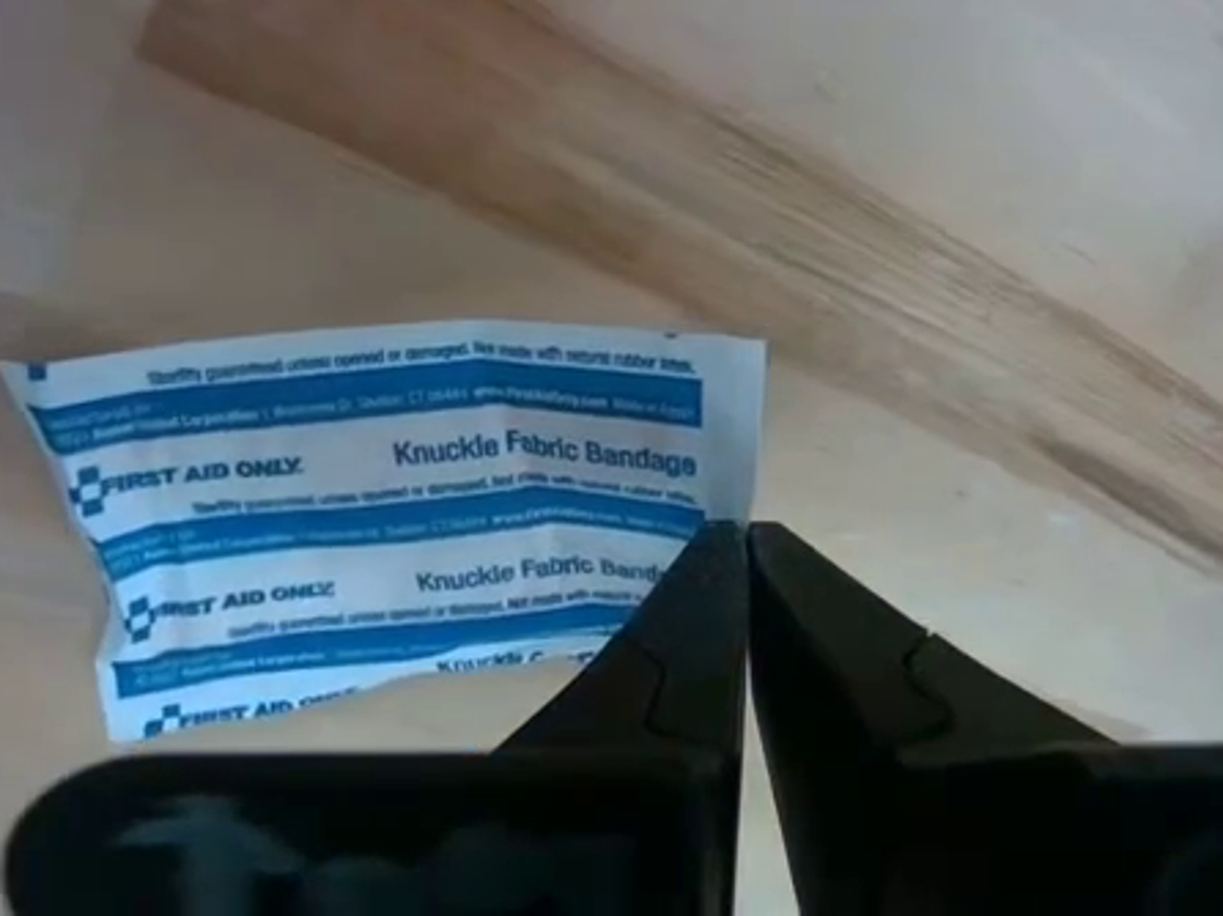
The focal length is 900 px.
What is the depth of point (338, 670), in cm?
12.4
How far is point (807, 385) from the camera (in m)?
0.12
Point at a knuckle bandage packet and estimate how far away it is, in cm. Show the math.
Location: (388, 503)
Opposite edges: (92, 548), (752, 477)
Apparent size = sqrt((752 - 92)^2 + (548 - 477)^2) = 664 px
Real size ≈ 8.5 cm
Depth = focal length * real size / apparent size = 900 * 8.5 / 664 = 11.5 cm
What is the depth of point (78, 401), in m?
0.10
